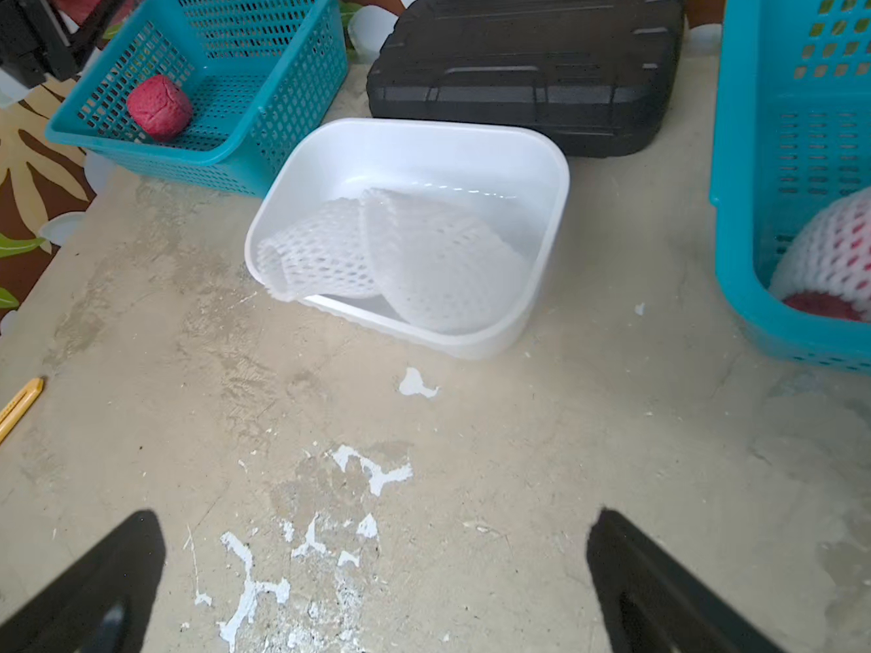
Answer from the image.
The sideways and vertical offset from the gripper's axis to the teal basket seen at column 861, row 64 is 32 centimetres right and 8 centimetres up.
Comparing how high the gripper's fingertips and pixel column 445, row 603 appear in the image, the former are higher.
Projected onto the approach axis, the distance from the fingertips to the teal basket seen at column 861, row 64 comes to 26 centimetres.
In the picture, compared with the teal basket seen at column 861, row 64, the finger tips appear lower.
